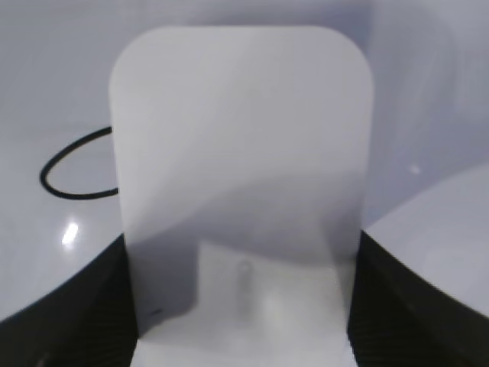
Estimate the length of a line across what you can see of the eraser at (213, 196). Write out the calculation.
Physical span ≈ 5.9 cm
Edges: (120, 196), (363, 196)
Span in the image = 363 - 120 = 243 px
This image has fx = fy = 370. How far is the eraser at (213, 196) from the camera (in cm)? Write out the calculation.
Distance = focal length · physical span / span in the image = 370 · 5.9 / 243 = 9.0 cm
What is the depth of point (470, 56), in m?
0.12
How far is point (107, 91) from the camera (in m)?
0.11
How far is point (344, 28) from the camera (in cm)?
11.1
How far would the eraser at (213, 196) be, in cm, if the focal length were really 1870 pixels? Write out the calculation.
Distance = focal length · physical span / span in the image = 1870 · 5.9 / 243 = 45.4 cm
